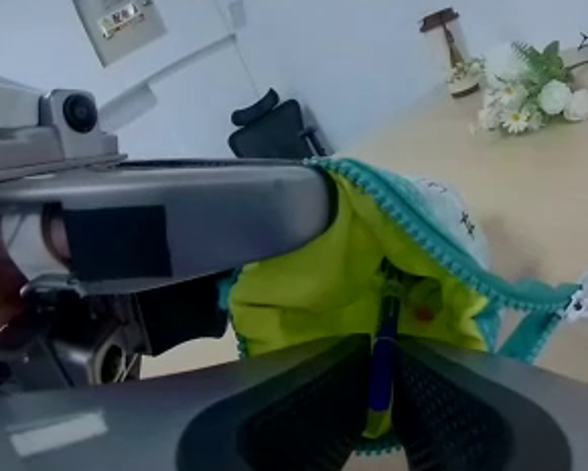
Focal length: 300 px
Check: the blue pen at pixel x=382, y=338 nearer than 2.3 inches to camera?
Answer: No.
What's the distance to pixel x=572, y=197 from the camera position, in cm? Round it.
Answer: ~18 centimeters.
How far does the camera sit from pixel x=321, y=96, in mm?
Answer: ~1668 millimeters.
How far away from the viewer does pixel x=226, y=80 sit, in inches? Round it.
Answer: ~86 inches.
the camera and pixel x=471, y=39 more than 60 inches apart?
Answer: No.
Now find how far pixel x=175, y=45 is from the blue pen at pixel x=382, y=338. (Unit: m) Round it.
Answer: ~2.50 meters.
